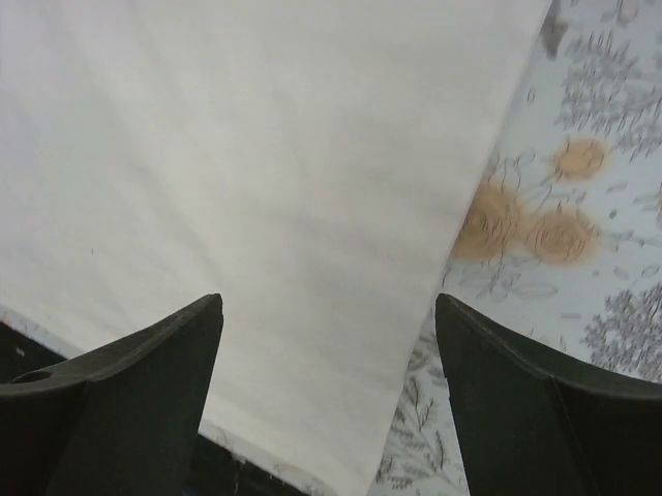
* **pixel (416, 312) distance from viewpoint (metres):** 0.241
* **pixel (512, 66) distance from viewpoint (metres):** 0.195
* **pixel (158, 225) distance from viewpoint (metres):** 0.284
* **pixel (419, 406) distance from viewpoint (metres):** 0.257
